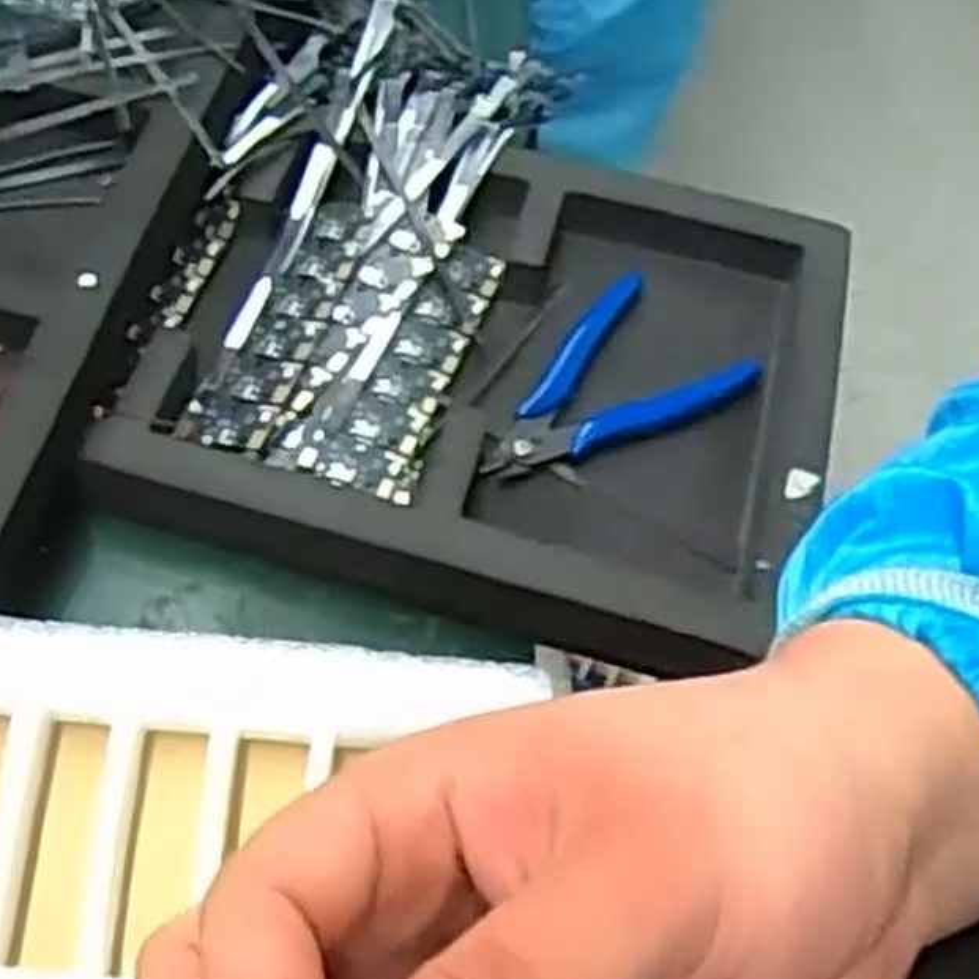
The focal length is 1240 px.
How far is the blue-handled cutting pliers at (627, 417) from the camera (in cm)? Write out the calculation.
Edge pixels: (633, 274), (488, 477)
Physical span across the line of sight ≈ 9.3 cm
Span in the image = √((633 − 488)² + (477 − 274)²) = 249 px
Distance = focal length × physical span / span in the image = 1240 × 9.3 / 249 = 46.3 cm
